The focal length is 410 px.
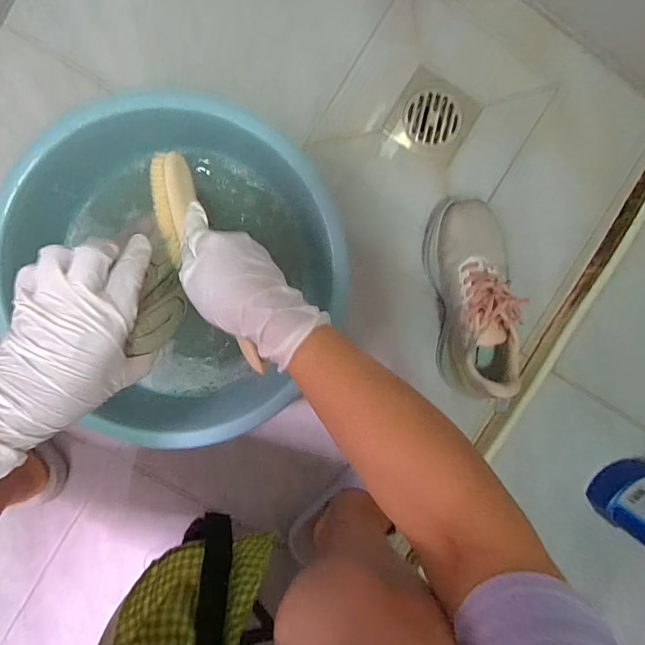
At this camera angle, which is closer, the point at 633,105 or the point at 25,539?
the point at 25,539

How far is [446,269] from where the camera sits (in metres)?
0.51

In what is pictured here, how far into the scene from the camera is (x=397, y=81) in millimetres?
517

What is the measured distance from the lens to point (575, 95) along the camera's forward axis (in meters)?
0.56

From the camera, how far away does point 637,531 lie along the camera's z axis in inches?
22.13

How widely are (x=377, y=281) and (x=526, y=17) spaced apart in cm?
40.7

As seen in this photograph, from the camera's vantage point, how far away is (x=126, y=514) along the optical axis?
0.55 meters

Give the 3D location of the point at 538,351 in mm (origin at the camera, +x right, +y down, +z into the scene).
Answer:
(293, 37, 581)

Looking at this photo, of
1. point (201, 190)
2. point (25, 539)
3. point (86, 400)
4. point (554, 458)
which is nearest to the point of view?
point (86, 400)

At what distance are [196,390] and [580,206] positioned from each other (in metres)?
0.58

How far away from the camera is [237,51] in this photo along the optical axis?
487 millimetres

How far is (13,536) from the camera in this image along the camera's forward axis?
1.751 ft

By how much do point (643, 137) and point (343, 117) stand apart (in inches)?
16.78

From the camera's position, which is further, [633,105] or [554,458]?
[554,458]

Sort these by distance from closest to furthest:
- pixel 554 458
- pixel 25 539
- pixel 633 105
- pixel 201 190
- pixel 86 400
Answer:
pixel 86 400
pixel 201 190
pixel 25 539
pixel 633 105
pixel 554 458

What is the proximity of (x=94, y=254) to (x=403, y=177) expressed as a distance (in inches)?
15.93

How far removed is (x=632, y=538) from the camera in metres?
0.57

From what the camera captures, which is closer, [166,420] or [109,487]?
[166,420]

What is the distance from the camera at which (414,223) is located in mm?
550

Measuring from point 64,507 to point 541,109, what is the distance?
812mm

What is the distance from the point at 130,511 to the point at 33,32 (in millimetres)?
601

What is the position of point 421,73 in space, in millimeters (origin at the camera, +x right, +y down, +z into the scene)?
(127, -325, 519)

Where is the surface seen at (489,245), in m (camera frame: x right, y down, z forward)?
(0.207, -0.098, 0.520)
